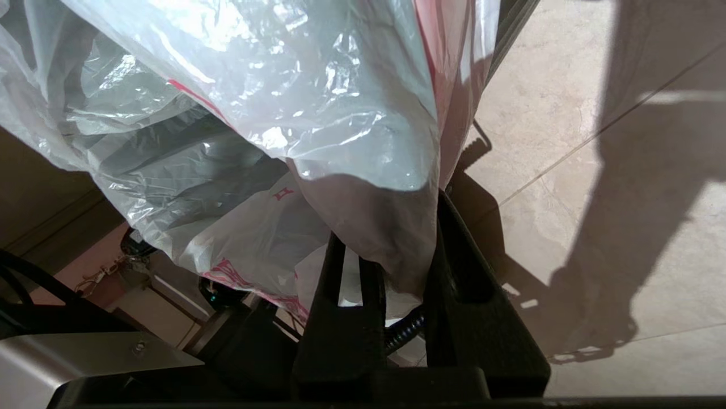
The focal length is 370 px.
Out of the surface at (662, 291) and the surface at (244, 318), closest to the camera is the surface at (244, 318).
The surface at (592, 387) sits 65 cm from the camera.
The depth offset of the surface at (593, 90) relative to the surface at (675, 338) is -14 cm.
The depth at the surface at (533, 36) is 34 cm.
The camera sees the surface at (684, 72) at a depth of 30 cm.
